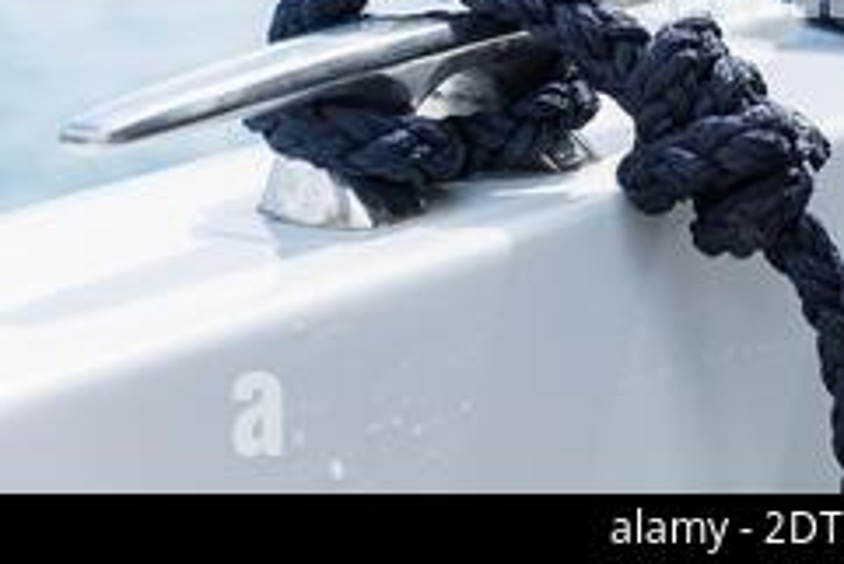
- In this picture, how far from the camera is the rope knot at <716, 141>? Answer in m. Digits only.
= 1.371
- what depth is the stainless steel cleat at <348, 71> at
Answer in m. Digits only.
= 1.348
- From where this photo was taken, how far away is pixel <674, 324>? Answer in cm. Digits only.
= 140.8
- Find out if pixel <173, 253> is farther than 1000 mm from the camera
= Yes
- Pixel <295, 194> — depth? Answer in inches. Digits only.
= 54.4
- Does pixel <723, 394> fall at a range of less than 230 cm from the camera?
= Yes
